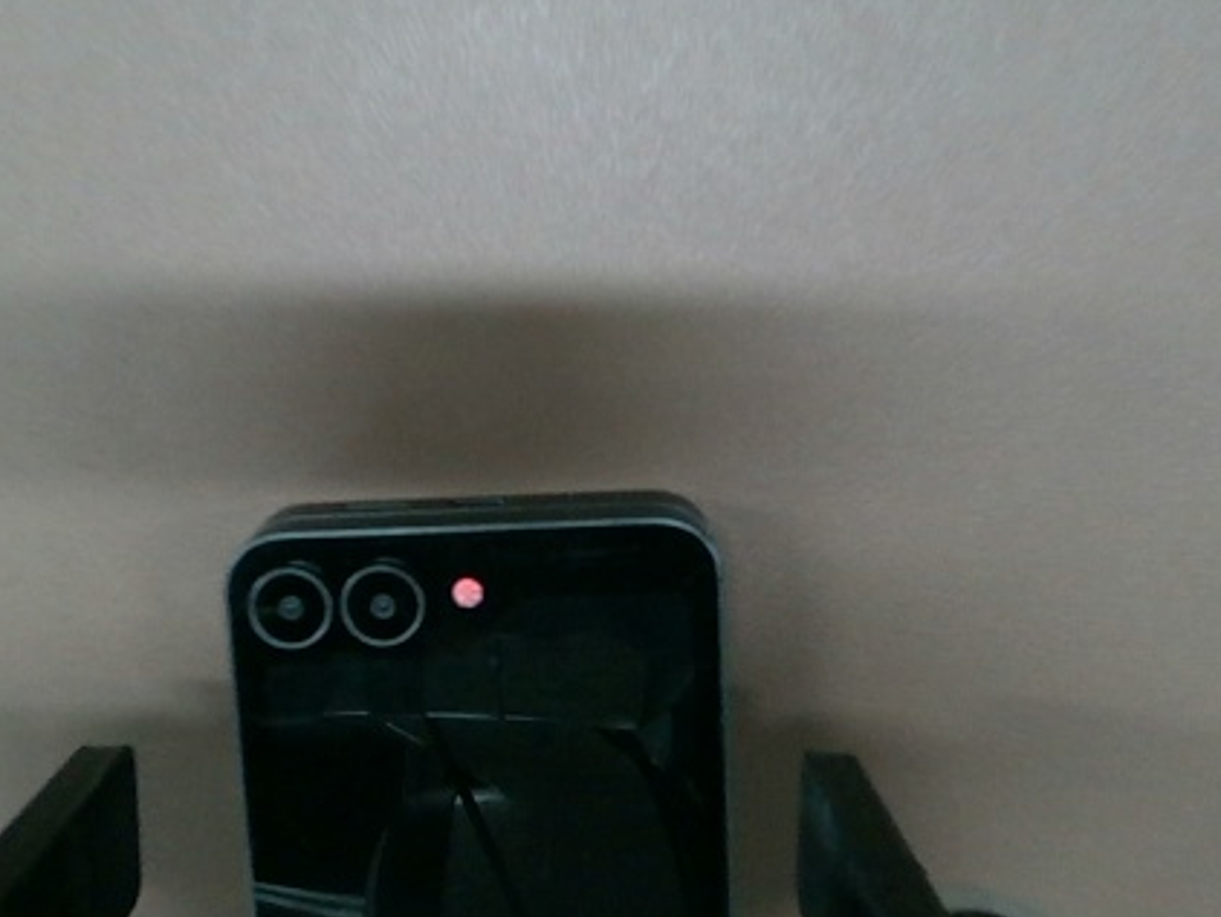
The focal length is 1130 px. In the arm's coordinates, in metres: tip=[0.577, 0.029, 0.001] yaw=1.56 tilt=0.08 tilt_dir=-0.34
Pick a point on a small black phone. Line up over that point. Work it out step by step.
Small black phone: at (481, 776)
Going straight down, the gripper lands at: (471, 777)
Offset right in the picture ≈ 0.003 m
Offset up in the picture ≈ 0.011 m
Picture right, in the arm's axes = (cos(yaw), sin(yaw)) = (cos(1.56), sin(1.56)) = (0.011, 1.000)
Picture up, in the arm's axes = (-sin(yaw), cos(yaw)) = (-1.000, 0.011)
Move = offset right × picture right + offset up × picture up = 0.003 × (0.011, 1.000) + 0.011 × (-1.000, 0.011) = (-0.011, 0.003) m
New position = tip + move = (0.577, 0.029) + (-0.011, 0.003) = (0.566, 0.032) m
Length of the move = √((-0.011)² + 0.003²) = 0.011 m
Lined up already (within 0.02 m)? 0.011 < 0.02, so yes
